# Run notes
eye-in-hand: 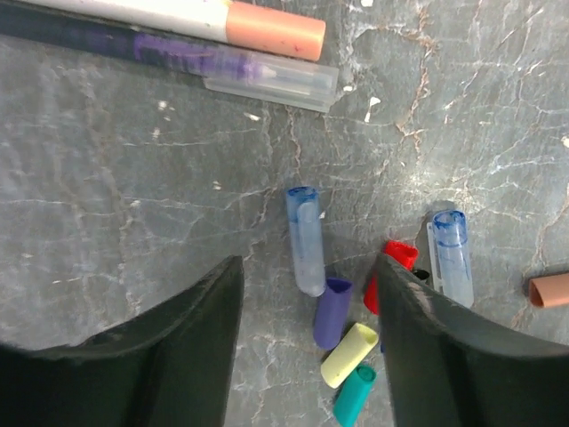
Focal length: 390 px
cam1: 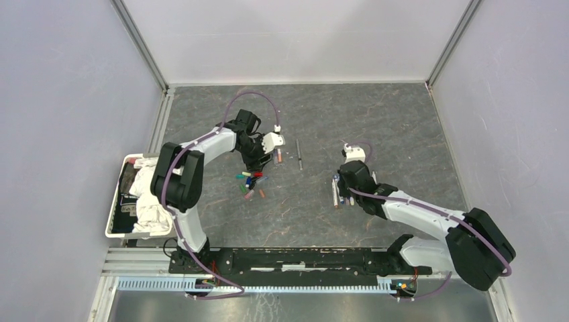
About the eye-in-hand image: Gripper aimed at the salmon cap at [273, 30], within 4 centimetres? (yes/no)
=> No.
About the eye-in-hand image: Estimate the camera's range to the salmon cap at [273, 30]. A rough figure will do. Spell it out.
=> Twelve centimetres.
